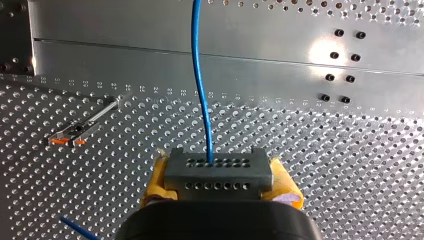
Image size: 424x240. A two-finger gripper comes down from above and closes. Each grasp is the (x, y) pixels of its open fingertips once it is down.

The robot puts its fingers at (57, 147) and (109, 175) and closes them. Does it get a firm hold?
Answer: No

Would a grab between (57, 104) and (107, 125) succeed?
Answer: No

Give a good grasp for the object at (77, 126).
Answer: [[45, 127], [109, 137]]

